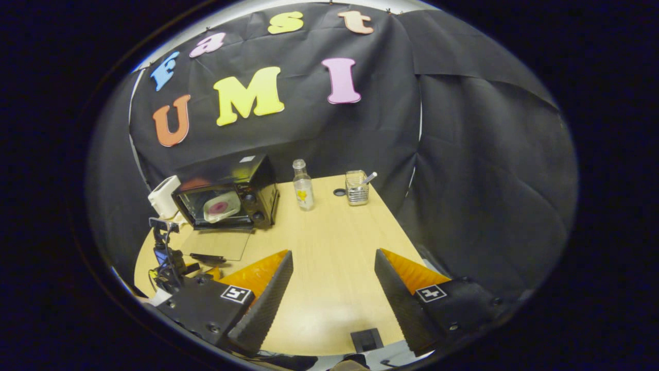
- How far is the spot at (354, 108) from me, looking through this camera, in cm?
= 72.4
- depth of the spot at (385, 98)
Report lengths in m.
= 0.706
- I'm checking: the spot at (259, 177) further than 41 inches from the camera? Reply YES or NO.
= NO
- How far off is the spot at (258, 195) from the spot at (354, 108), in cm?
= 64.1
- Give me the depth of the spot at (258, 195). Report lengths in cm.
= 43.9
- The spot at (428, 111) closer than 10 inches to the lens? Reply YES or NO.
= NO
